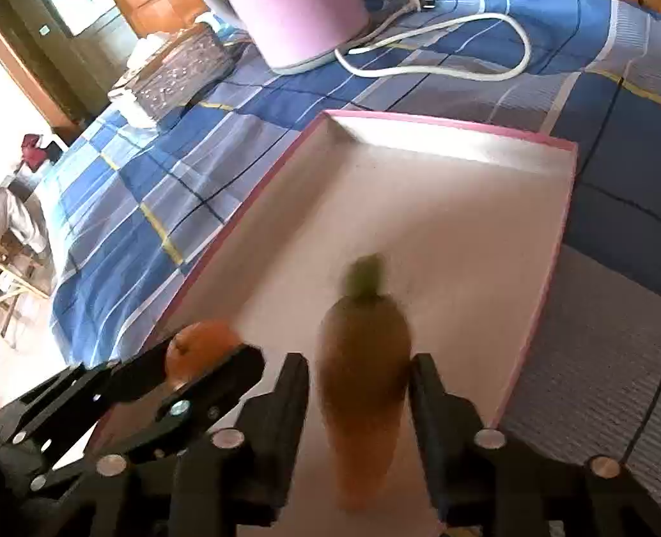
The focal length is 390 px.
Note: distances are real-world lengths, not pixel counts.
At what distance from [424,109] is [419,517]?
27.8 cm

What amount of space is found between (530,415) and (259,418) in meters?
0.125

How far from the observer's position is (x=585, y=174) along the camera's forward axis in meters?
0.203

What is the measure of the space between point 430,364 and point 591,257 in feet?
0.441

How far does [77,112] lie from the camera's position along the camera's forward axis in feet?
9.695

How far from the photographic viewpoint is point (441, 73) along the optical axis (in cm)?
29.4

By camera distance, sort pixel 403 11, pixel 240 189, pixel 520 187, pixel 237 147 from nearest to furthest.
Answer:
pixel 520 187
pixel 240 189
pixel 237 147
pixel 403 11

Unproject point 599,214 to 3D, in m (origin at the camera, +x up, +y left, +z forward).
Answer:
(0.031, -0.154, 0.187)

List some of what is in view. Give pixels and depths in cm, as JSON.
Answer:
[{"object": "blurred carrot", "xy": [363, 356], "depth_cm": 10.4}]

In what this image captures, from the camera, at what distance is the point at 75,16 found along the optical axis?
2836mm

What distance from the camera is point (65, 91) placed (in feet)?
9.471

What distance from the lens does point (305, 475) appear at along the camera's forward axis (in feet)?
0.552

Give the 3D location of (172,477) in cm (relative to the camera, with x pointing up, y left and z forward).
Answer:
(-4.3, 3.3, 6.8)

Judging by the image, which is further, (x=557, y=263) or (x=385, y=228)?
(x=385, y=228)

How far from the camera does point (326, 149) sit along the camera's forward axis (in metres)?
0.288

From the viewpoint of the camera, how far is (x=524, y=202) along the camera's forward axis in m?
0.203

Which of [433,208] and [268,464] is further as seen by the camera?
[433,208]

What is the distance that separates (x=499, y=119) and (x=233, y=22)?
0.385 meters
